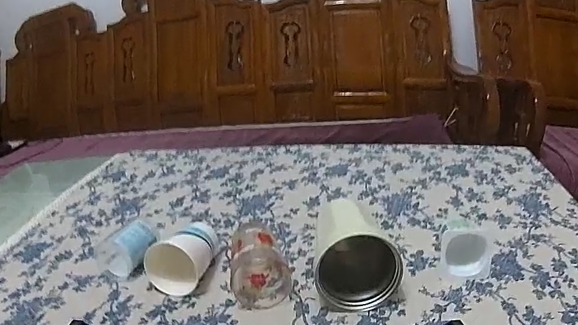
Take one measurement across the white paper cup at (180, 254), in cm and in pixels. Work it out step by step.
True size ~ 6.2 cm
Endpoints: (171, 236), (197, 285)
Apparent size = sqrt((197 - 171)**2 + (285 - 236)**2) = 55 px
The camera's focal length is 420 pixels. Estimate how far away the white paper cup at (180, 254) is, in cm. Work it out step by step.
Depth = focal length * true size / apparent size = 420 * 6.2 / 55 = 47.3 cm
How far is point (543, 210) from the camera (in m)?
0.55
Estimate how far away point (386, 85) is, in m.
1.41
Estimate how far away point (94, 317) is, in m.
0.45
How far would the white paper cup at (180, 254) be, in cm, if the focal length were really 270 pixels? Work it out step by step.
Depth = focal length * true size / apparent size = 270 * 6.2 / 55 = 30.4 cm
